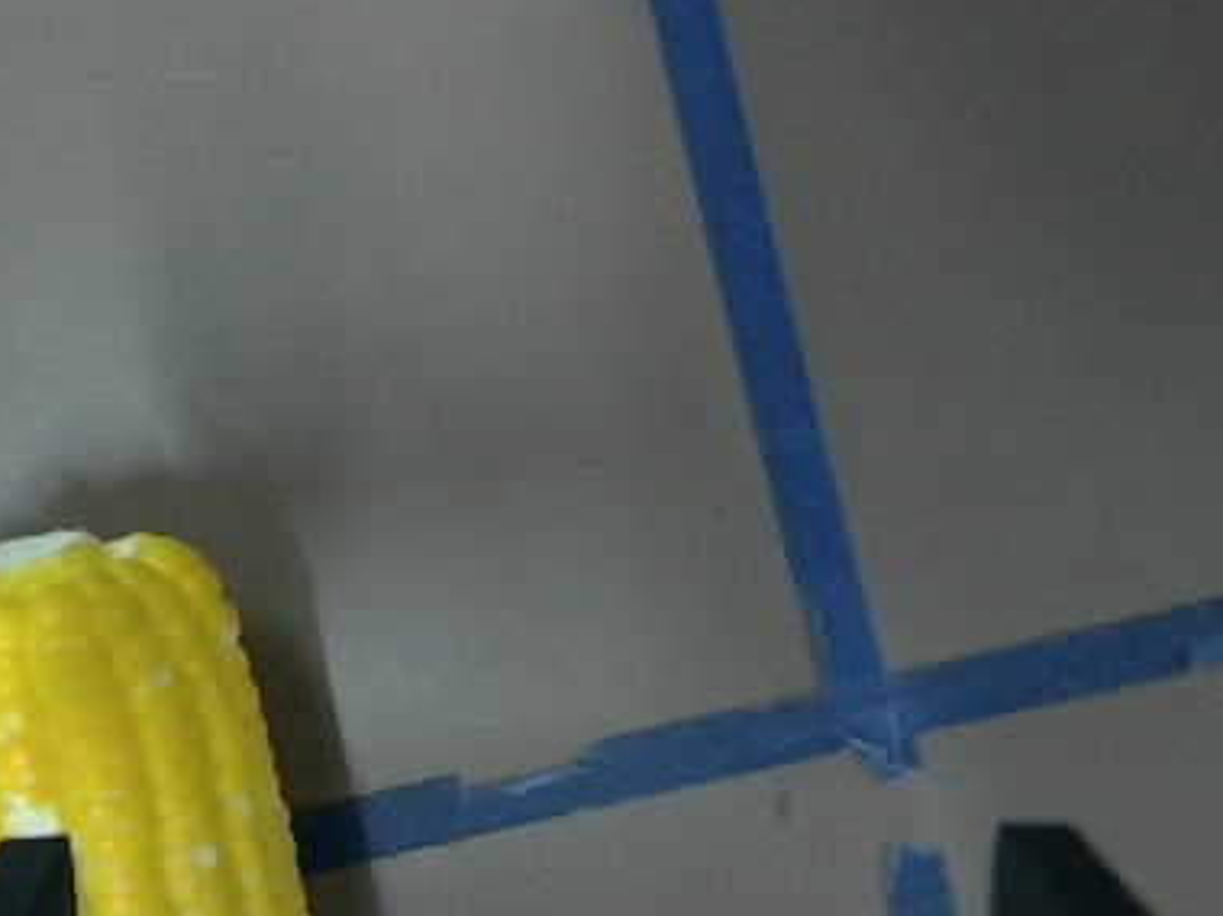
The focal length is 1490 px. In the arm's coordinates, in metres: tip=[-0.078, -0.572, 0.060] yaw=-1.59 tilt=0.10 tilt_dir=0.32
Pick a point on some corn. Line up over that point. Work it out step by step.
Corn: at (62, 695)
Spot straight below the gripper: (503, 709)
Gap right in the picture ≈ -0.054 m
Gap up in the picture ≈ 0.014 m
Picture right, in the arm's axes = (cos(yaw), sin(yaw)) = (cos(-1.59), sin(-1.59)) = (-0.019, -1.000)
Picture up, in the arm's axes = (-sin(yaw), cos(yaw)) = (1.000, -0.019)
Move = gap right × picture right + gap up × picture up = -0.054 × (-0.019, -1.000) + 0.014 × (1.000, -0.019) = (0.015, 0.054) m
Target = tip + move = (-0.078, -0.572) + (0.015, 0.054) = (-0.063, -0.518) m
Length of the move = √(0.015² + 0.054²) = 0.056 m
Lined up before the move (within 0.02 m)? 0.056 ≥ 0.02, so no
